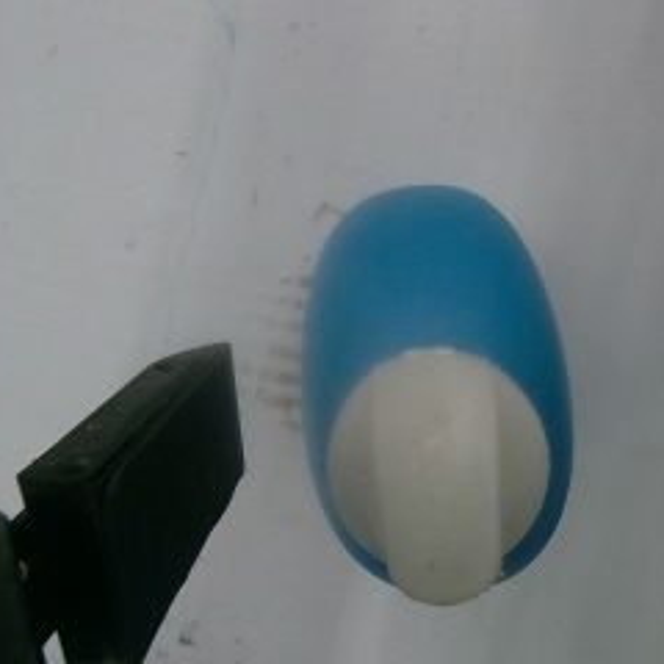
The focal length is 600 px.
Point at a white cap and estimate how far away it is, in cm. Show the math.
Pixel: (438, 441)
Edges: (364, 379), (511, 548)
Span in the image = √((511 − 364)² + (548 − 379)²) = 224 px
Physical span ≈ 3.2 cm
Distance from the camera = focal length × physical span / span in the image = 600 × 3.2 / 224 = 8.6 cm
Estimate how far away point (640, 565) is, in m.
0.28
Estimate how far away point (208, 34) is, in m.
0.27
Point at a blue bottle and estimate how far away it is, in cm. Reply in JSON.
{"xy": [438, 394], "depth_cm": 8.5}
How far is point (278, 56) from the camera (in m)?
0.27
